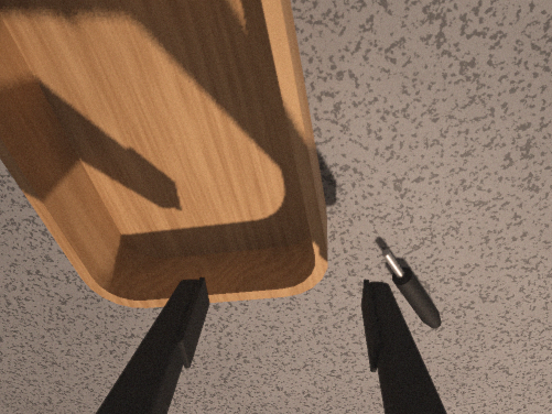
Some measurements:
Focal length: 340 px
Which of the tray at (x=144, y=90) and the plug at (x=413, y=292) sits nearer to my fingertips? Tell me briefly. Go with the plug.
From the jaws, how far left or right is pixel (x=532, y=311) in inches? Round it. Tell me briefly. 5 in right, roughly.
How much distance separates the camera from pixel (x=532, y=311) in inches? Round it. Tell me briefly. I'd estimate 7 in.
Please tell me if, in the camera image, the end effector must shift up or down to be aimed at pixel (x=532, y=311). Tell me briefly. Head down to aim at pixel (x=532, y=311).
